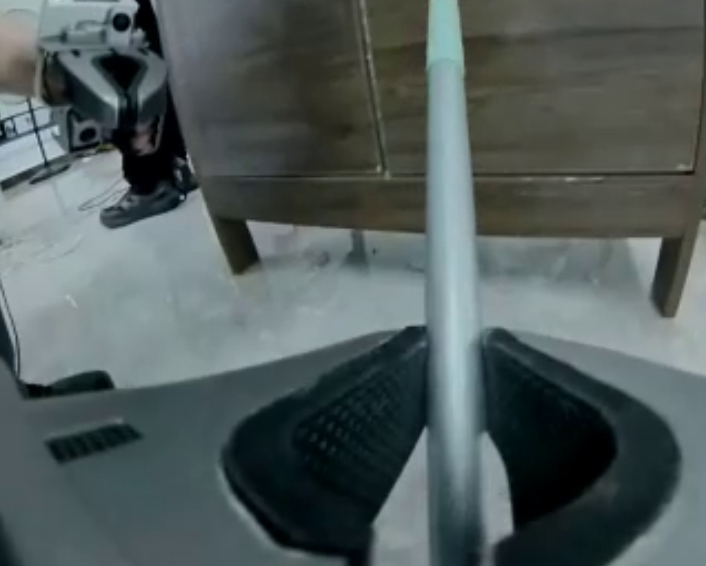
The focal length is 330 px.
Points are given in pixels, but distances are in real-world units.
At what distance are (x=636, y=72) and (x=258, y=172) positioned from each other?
524 mm

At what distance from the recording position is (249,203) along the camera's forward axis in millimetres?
569

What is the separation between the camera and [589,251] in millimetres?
492

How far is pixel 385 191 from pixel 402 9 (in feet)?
0.731

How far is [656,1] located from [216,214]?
727 millimetres

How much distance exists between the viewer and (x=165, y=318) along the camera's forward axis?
0.663 m

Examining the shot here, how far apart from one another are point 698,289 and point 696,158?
25.1cm

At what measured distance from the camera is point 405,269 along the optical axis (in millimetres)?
614

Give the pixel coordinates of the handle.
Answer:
(447,209)

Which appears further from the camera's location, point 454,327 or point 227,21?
point 227,21

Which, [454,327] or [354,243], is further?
[354,243]

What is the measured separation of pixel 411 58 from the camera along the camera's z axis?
0.989 feet

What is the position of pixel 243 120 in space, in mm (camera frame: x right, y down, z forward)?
(-176, -228, 475)

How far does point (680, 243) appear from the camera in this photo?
274mm

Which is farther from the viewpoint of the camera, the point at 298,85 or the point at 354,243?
the point at 354,243

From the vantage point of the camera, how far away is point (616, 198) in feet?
0.926

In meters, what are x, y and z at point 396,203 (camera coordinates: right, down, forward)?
(0.053, -0.101, 0.425)

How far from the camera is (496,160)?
12.89 inches
